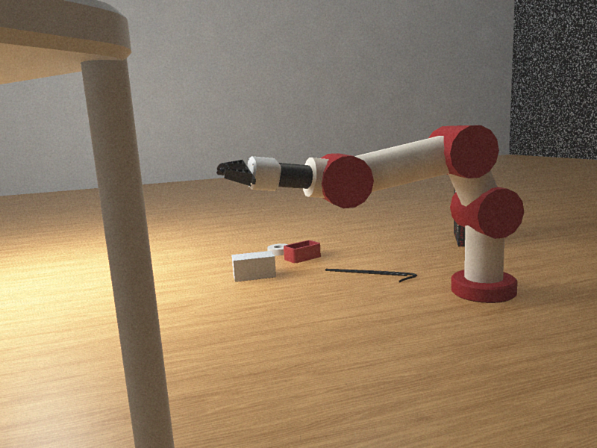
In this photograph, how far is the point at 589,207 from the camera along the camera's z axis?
1887 mm

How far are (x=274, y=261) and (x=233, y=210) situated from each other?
109.2cm

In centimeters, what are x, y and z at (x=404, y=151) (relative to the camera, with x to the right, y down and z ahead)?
(21.3, -14.5, 94.2)

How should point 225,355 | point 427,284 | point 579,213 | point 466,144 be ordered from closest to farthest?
point 225,355
point 466,144
point 427,284
point 579,213

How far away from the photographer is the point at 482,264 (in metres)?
1.00

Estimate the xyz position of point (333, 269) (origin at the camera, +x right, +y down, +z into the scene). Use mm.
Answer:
(93, 121, 1258)

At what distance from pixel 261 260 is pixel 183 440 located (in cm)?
64.3

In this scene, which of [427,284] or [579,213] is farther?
[579,213]

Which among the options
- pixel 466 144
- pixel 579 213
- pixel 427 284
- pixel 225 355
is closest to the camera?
pixel 225 355

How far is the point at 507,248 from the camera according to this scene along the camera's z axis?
4.536 ft

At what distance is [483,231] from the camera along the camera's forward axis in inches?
37.62

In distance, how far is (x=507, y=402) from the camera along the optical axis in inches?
25.26

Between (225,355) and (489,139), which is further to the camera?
(489,139)

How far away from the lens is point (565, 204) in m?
1.97

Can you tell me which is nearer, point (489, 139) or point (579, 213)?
point (489, 139)

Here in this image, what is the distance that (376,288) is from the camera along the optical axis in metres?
1.11

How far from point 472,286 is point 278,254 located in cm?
62.0

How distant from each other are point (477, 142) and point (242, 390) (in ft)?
2.07

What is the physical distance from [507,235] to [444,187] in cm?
177.1

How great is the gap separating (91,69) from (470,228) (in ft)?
2.87

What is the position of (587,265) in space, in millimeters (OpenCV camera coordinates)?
(731, 105, 1190)

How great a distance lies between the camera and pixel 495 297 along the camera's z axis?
3.210ft

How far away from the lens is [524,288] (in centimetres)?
105.7
